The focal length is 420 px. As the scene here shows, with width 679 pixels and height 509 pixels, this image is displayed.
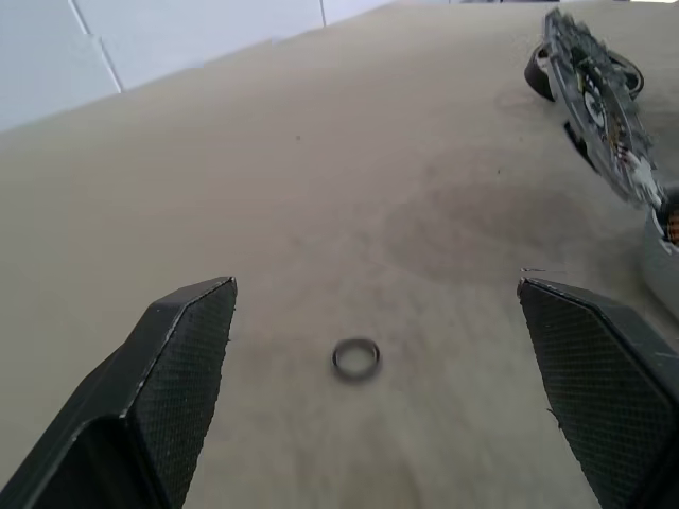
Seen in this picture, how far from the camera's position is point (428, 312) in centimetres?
17.5

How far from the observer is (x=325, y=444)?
13.7cm

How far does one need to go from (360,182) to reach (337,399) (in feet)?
0.506

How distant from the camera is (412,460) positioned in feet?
0.423

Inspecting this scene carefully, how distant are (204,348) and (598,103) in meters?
0.177

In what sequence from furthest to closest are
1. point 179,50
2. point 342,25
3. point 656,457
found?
point 342,25, point 179,50, point 656,457

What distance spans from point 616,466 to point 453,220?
0.541ft

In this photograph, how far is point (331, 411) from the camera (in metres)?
0.146

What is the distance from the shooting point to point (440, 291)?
0.601 feet

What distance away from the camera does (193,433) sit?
0.249 ft

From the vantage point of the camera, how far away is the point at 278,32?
66.6cm

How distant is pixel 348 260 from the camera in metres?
0.208

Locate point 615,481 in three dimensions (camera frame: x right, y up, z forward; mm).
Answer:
(45, -36, 67)

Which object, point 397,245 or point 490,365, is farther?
point 397,245

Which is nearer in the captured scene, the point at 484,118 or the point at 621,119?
the point at 621,119

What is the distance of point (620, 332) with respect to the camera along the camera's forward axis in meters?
0.069

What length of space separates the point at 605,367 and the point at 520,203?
17.2 centimetres

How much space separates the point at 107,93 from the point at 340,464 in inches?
22.65

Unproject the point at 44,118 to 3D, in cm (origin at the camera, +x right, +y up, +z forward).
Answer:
(-35.6, 17.3, 49.6)

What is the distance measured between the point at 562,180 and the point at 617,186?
8.9 centimetres

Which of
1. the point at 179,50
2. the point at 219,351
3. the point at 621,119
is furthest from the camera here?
the point at 179,50

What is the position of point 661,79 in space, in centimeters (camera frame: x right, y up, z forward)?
(26.0, 14.8, 33.2)

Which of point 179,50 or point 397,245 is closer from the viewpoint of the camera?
point 397,245
